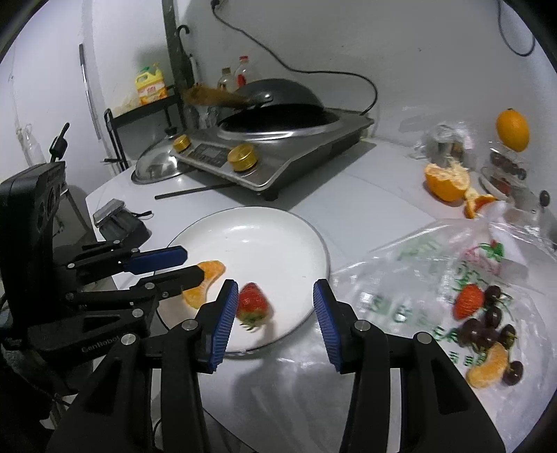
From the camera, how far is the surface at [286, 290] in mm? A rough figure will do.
205
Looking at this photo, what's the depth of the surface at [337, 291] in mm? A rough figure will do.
199
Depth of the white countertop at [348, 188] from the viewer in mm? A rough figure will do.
352
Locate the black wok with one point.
[279, 101]
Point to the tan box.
not in frame
